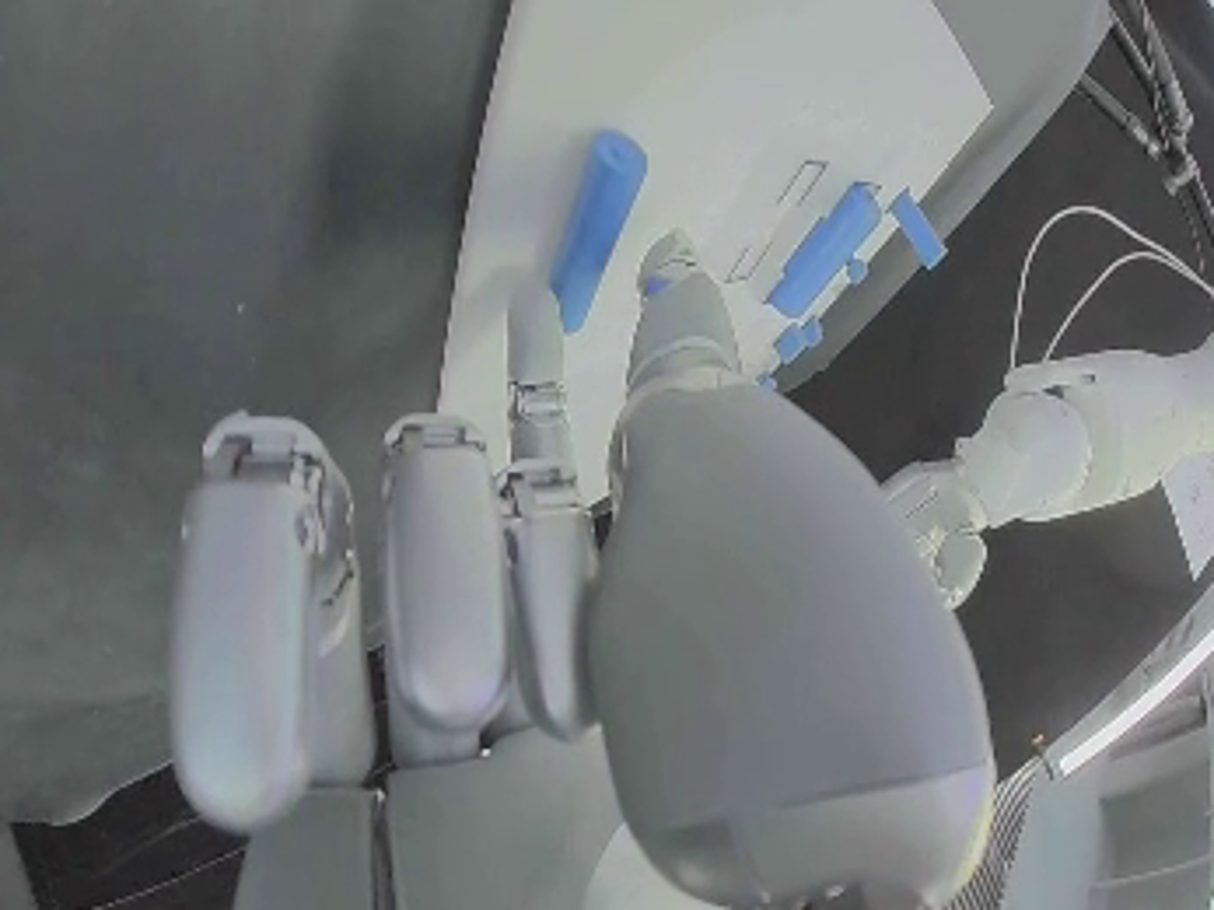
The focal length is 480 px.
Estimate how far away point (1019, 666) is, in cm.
86.3
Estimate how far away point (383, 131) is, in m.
0.076
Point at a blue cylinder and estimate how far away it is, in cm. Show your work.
Pixel: (603, 229)
Edge pixels: (560, 304), (626, 139)
Size in pixels = √((626 - 560)² + (304 - 139)²) = 178 px
True size ≈ 4.0 cm
Depth = focal length · true size / size in pixels = 480 · 4.0 / 178 = 10.8 cm
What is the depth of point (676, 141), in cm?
12.2
